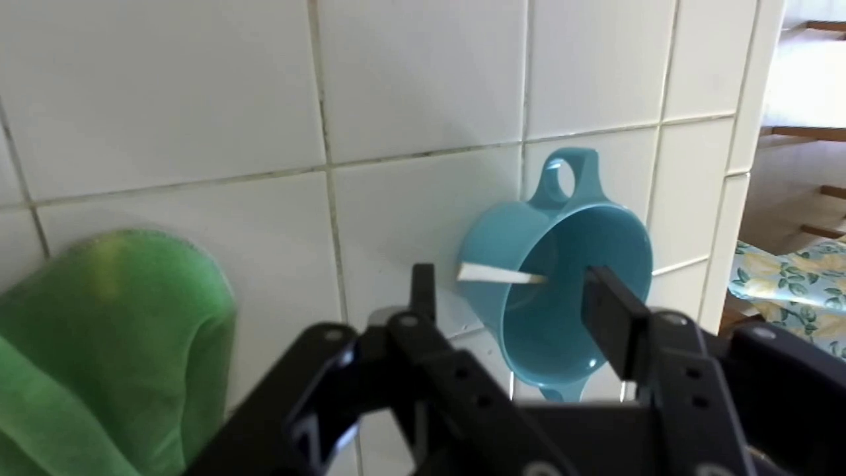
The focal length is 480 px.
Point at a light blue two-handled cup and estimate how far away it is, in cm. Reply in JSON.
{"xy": [493, 238], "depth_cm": 24.3}
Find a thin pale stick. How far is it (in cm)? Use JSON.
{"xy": [495, 274], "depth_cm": 22.4}
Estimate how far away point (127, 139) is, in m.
0.185
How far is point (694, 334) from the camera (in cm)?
11.8
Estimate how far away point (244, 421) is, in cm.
8.8
